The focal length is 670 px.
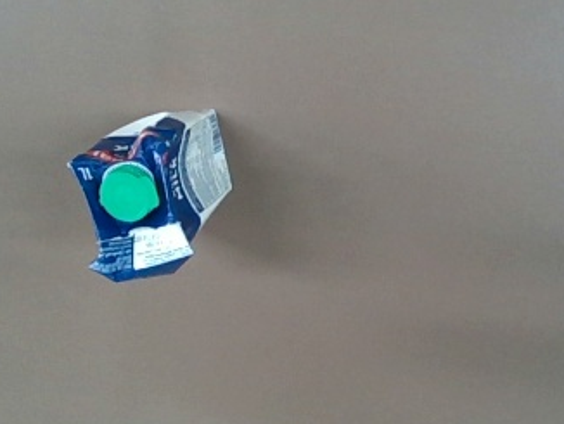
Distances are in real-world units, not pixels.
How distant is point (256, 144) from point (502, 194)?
0.704ft

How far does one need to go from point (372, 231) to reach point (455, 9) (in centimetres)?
19.5

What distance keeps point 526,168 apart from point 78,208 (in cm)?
38.7

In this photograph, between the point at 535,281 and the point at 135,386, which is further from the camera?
the point at 135,386

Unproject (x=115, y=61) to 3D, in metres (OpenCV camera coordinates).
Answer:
(-0.137, -0.124, 0.557)

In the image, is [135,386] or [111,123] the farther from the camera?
[135,386]

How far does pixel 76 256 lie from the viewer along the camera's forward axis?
0.598 m

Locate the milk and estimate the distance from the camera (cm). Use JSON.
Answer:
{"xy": [147, 218], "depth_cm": 38.9}

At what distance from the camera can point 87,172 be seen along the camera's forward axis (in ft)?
1.281

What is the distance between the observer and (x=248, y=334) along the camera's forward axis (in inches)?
23.97

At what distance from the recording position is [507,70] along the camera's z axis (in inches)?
21.46

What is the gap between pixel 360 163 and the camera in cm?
56.8

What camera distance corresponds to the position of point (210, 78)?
1.828ft

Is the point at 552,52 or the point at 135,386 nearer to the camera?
the point at 552,52

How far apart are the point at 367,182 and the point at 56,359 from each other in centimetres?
32.9

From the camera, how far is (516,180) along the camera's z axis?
0.566 m

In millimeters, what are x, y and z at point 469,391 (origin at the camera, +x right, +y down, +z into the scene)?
(175, 167, 613)

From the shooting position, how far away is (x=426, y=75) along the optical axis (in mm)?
549
